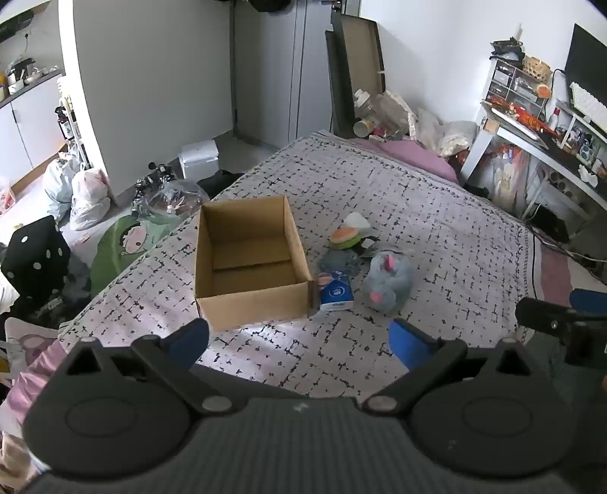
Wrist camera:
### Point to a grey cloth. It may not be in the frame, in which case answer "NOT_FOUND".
(336, 260)

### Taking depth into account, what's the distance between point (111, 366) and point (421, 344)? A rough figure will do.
That's roughly 113 millimetres.

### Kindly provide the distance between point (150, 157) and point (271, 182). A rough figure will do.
Roughly 1040 millimetres.

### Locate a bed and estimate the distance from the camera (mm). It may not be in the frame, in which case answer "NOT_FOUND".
(436, 212), 622 millimetres

